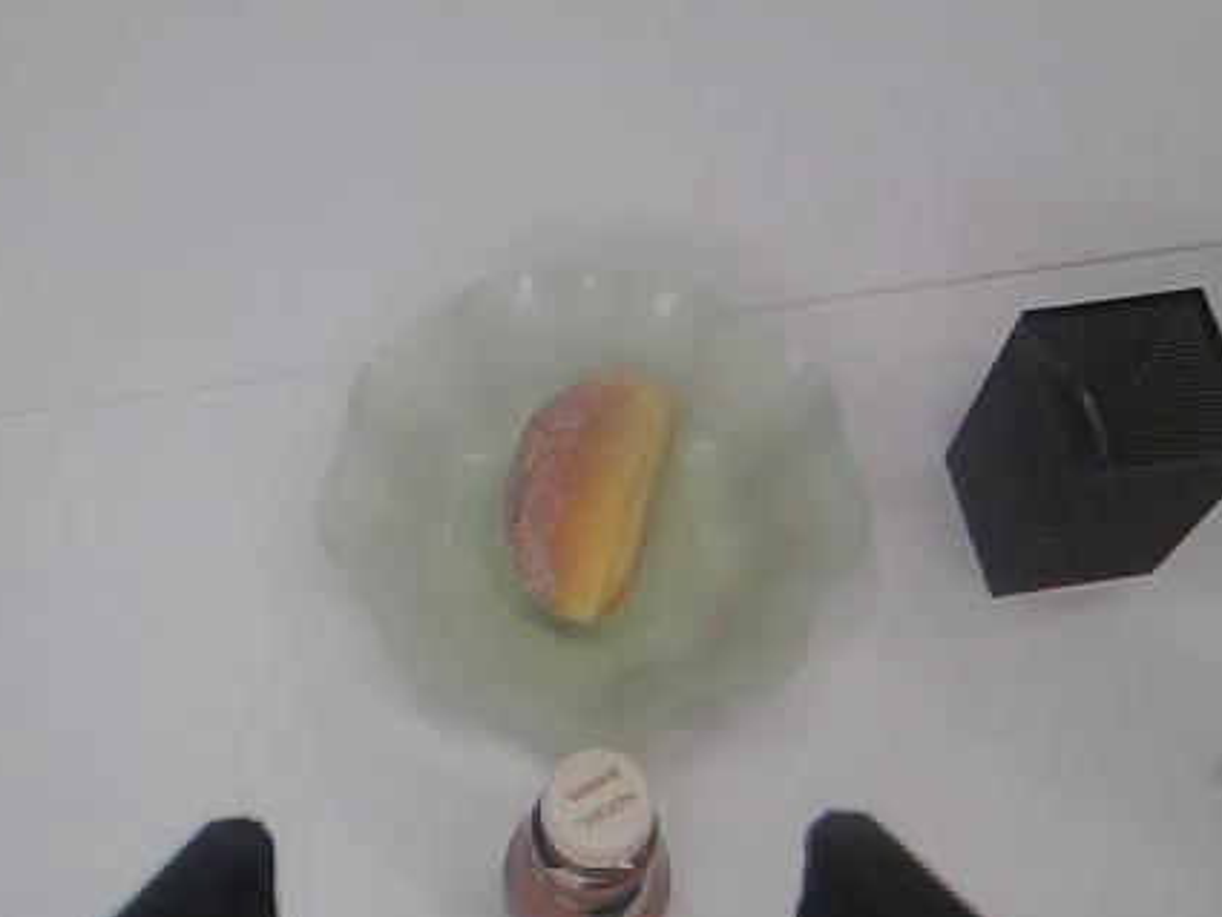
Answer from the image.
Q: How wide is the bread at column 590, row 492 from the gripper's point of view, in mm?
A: About 58 millimeters across.
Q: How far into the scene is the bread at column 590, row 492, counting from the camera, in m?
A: Roughly 0.558 meters.
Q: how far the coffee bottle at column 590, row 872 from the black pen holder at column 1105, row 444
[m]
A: About 0.253 meters, straight-line.
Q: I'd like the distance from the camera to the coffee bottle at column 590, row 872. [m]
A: About 0.404 meters.
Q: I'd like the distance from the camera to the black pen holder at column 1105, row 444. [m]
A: I'd estimate 0.510 meters.
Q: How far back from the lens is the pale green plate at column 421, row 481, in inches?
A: It's roughly 23.8 inches from the lens.
